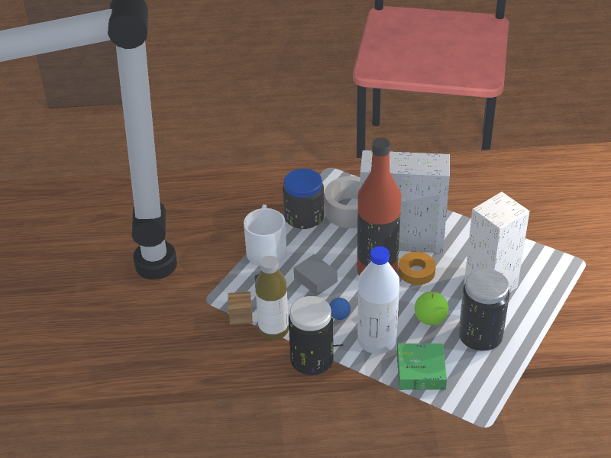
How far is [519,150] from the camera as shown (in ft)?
7.31

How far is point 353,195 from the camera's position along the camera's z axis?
6.963 ft

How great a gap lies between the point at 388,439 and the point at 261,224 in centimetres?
92.1

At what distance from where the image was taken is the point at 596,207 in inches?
82.39

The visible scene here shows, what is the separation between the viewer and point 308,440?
2.70 metres

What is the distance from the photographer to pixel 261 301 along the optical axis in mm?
1797

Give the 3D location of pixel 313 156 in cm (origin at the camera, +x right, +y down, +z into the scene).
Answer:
(2.7, -24.2, 354.4)

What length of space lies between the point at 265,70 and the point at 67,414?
1.64 m

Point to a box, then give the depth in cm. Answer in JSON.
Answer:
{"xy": [421, 366], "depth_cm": 176.9}

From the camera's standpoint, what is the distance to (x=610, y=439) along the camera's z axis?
2.68 meters

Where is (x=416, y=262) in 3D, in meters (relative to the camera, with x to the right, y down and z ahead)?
(0.208, 0.062, 1.977)

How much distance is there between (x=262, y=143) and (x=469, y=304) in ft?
6.34

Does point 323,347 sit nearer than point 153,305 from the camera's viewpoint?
Yes

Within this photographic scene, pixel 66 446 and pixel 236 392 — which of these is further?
pixel 66 446

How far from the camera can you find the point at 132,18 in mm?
1600

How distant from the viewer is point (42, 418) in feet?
9.09

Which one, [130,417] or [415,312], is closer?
[415,312]

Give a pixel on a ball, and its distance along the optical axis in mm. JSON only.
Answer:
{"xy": [340, 308], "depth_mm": 1861}

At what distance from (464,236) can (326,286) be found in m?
0.30
